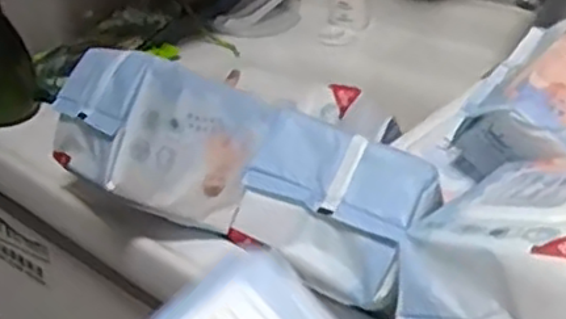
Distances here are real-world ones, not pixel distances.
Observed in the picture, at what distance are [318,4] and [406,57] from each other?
166 mm

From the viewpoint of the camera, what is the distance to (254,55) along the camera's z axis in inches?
35.75

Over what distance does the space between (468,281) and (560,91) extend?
0.18m

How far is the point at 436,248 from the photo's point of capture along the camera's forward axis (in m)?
0.43

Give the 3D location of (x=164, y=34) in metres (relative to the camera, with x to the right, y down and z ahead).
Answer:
(-0.126, -0.133, 0.845)

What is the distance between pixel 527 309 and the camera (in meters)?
0.40

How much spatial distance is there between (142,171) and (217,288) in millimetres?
243

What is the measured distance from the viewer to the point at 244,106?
1.816ft

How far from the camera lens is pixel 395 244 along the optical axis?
44.8 cm

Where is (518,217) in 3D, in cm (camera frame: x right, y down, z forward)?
(12.0, 3.0, 42.9)

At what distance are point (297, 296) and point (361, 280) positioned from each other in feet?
0.62

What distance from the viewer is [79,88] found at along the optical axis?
21.81 inches

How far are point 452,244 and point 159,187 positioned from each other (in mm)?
193

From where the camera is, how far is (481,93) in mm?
586

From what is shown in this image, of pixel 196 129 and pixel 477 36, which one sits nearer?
pixel 196 129

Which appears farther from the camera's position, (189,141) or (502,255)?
(189,141)

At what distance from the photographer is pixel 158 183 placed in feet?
1.69

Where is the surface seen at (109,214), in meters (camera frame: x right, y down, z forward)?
(-0.129, 0.041, 0.588)

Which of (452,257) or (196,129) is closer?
(452,257)

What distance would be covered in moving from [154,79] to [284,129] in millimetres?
90

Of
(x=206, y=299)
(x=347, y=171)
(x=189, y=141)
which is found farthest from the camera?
(x=189, y=141)

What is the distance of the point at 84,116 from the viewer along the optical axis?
0.53m

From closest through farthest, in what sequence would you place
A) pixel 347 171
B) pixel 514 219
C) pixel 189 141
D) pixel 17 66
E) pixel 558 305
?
pixel 558 305 < pixel 514 219 < pixel 347 171 < pixel 189 141 < pixel 17 66
